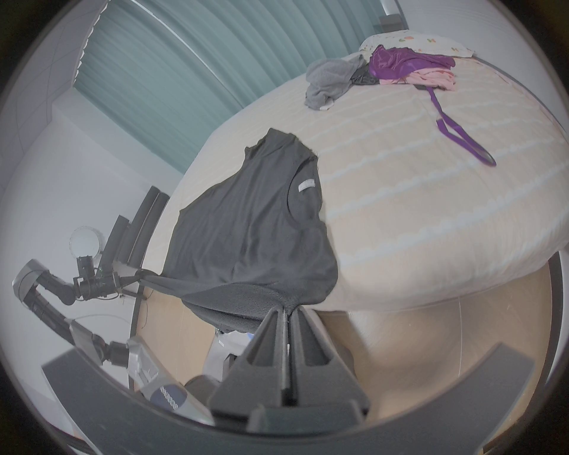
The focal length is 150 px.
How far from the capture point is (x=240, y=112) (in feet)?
3.707

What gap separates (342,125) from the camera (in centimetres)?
31.2

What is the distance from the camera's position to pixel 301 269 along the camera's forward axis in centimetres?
19.9

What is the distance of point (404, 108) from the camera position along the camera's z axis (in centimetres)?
23.4

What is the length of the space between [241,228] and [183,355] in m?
1.215

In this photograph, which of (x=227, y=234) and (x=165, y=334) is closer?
(x=227, y=234)

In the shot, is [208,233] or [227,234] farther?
[208,233]

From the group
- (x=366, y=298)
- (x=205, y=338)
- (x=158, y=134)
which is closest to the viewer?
(x=366, y=298)

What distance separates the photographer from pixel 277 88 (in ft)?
3.139

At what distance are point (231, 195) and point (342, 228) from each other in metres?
0.317

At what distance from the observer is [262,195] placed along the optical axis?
33.2 cm

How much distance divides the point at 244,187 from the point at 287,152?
13.9 centimetres

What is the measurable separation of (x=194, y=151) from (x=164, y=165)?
63.7cm

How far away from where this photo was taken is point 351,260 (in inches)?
7.28

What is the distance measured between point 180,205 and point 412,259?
86.8 centimetres

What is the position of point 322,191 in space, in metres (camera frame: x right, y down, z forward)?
(0.066, -0.062, 0.258)

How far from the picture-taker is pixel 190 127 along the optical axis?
5.267 ft

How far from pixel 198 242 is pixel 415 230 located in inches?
18.60

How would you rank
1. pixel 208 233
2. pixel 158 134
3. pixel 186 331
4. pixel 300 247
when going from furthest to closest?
1. pixel 158 134
2. pixel 186 331
3. pixel 208 233
4. pixel 300 247

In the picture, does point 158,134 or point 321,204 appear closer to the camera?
point 321,204

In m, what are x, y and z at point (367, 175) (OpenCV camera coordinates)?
(0.135, -0.083, 0.223)

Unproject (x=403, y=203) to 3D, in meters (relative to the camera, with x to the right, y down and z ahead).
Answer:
(0.160, -0.032, 0.174)

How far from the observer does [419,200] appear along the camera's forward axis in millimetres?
162
